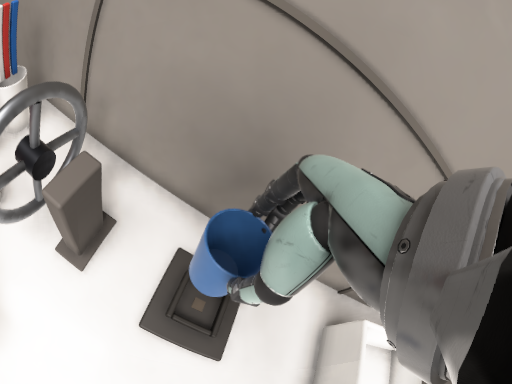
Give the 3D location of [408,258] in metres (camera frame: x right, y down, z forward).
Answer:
(0.036, 0.016, 0.044)

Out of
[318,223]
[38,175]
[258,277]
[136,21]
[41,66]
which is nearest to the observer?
[318,223]

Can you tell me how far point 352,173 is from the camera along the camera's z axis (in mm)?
90

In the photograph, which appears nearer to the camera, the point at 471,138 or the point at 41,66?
the point at 471,138

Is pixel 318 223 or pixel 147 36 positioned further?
pixel 147 36

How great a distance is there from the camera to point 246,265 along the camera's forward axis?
0.230m

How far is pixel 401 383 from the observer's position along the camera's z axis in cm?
31.9

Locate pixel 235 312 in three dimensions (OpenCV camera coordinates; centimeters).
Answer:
(-3.0, 17.5, 29.9)

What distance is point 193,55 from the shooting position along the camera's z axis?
19.7 centimetres

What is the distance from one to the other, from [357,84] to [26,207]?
1.234ft

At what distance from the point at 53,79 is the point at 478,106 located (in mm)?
596

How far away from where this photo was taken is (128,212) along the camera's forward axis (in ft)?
0.978

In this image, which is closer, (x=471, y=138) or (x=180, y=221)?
(x=471, y=138)

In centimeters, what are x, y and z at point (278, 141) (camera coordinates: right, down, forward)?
(2.4, -5.5, 24.3)

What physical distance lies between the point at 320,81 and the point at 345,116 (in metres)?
0.042

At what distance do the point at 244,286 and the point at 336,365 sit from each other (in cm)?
30.6

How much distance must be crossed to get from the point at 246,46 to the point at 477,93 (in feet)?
0.768

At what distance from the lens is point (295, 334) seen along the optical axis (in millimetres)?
334

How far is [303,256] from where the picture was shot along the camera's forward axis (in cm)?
8.8

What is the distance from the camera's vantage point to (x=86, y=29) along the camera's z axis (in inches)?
7.29

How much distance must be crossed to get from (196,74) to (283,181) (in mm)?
151

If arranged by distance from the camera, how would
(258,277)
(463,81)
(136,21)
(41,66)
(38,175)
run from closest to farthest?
(258,277), (463,81), (38,175), (136,21), (41,66)

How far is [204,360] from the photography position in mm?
242
